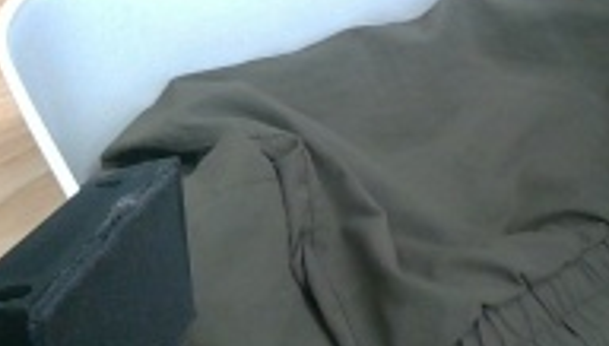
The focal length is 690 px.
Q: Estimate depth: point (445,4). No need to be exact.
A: 11 inches
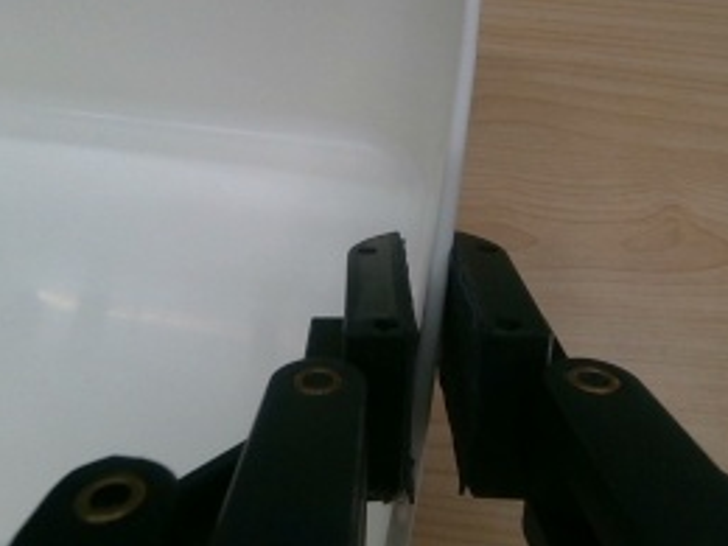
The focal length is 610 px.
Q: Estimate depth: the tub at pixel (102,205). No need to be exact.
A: 8 inches
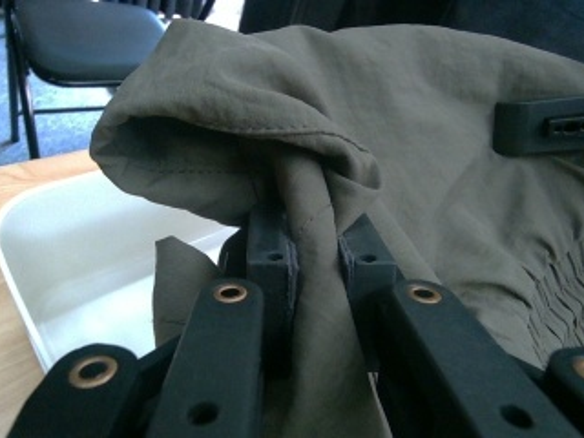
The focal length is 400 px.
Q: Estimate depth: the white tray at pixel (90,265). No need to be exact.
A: 11 inches
